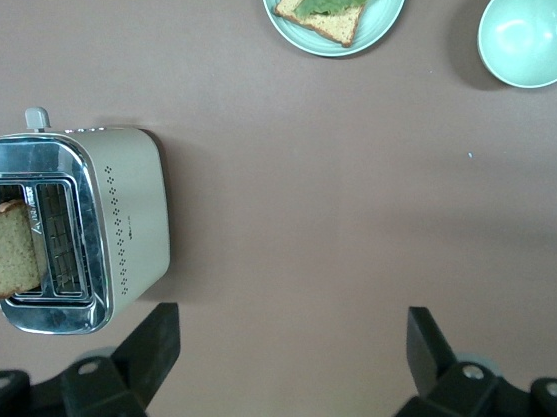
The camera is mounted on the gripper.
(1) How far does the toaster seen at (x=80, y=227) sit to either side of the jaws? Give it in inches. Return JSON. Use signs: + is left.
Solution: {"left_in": 10.6}
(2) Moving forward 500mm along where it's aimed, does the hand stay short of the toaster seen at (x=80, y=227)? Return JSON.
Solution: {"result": false}
